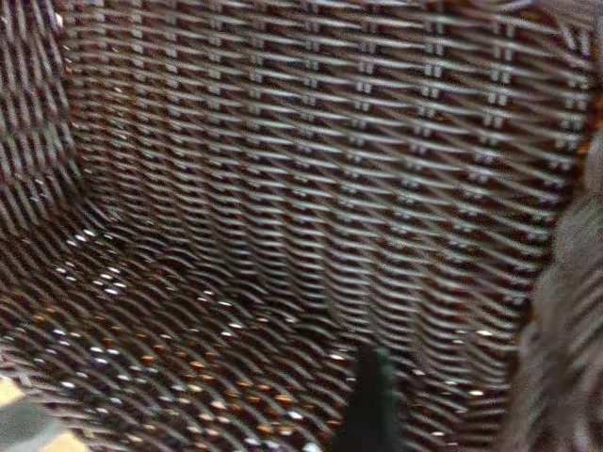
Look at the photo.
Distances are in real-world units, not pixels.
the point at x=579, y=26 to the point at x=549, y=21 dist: 0.4 inches.
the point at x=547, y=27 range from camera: 8.7 inches.
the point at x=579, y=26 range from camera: 8.4 inches.
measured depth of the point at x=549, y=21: 8.6 inches.
